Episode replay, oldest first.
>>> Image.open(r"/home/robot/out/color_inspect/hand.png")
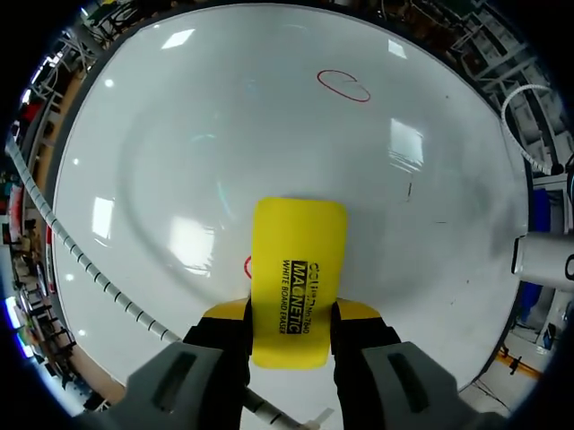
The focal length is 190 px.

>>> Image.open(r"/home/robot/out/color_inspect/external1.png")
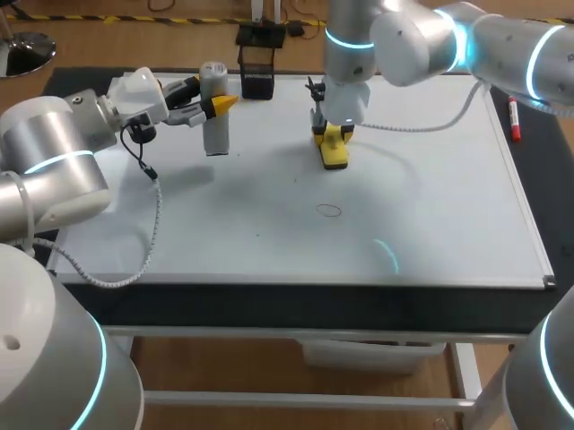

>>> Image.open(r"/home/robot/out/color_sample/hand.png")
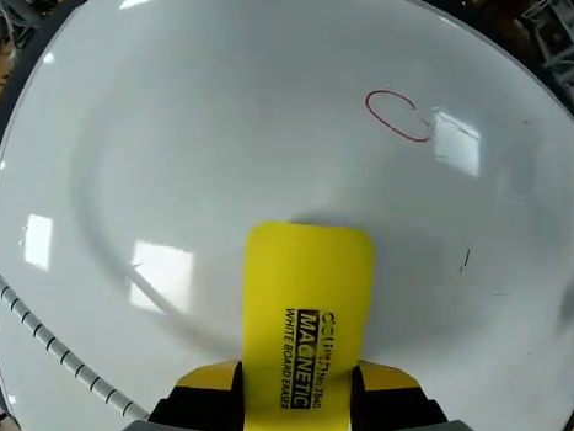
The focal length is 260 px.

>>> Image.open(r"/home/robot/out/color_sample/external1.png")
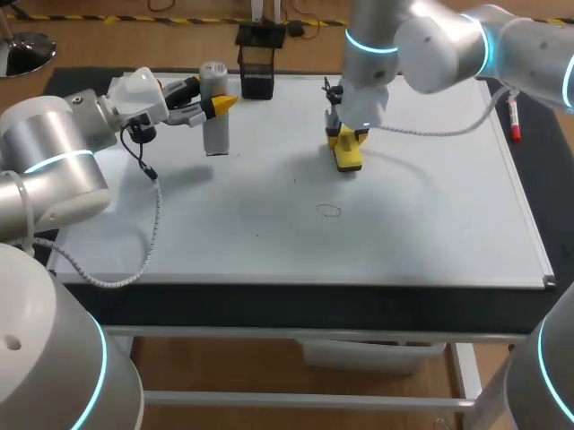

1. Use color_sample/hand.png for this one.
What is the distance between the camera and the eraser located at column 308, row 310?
Estimated at 84 mm.
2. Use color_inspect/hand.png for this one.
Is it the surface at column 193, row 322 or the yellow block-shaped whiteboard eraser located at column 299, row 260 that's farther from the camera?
The surface at column 193, row 322, by depth.
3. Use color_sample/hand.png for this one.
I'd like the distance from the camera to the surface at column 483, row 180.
The camera is 145 mm from the surface at column 483, row 180.
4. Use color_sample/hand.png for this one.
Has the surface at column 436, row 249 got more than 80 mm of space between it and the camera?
Yes.
